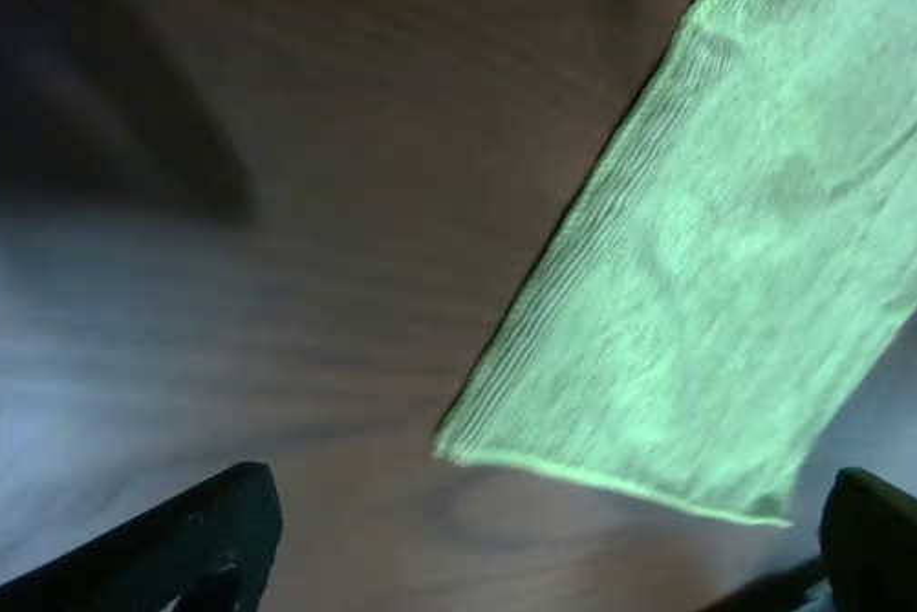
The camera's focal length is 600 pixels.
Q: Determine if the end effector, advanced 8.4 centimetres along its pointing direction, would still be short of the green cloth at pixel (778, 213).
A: Yes.
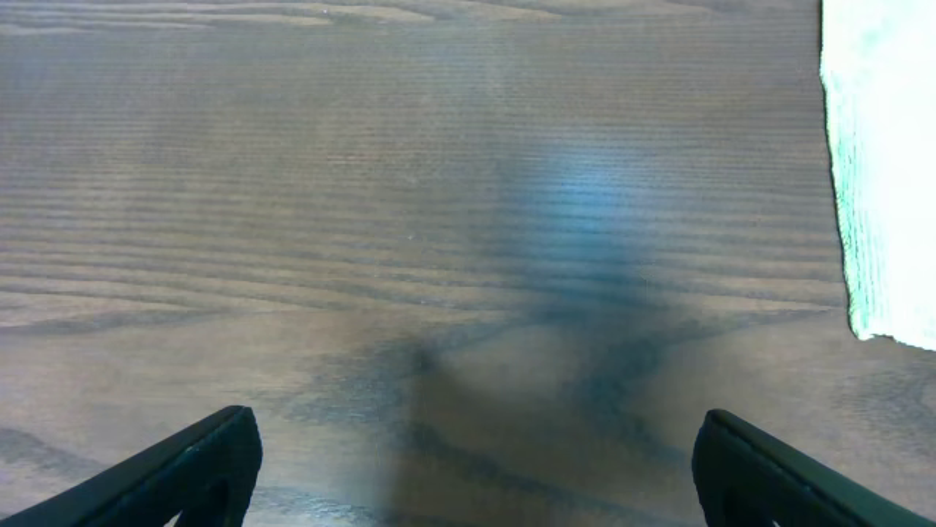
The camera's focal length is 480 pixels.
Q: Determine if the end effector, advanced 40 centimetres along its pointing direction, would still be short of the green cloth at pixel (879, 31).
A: No.
